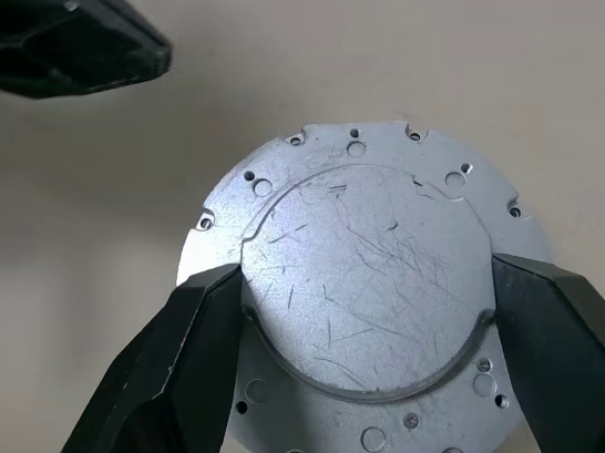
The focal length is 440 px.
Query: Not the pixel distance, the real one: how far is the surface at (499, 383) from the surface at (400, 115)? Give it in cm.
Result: 10cm
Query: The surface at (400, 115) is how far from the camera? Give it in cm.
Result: 16cm
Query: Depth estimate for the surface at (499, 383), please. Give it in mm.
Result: 90mm
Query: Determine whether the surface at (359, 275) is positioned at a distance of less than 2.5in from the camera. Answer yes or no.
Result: no
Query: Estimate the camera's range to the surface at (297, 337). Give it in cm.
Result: 9cm
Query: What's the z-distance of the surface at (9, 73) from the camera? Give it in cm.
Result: 8cm
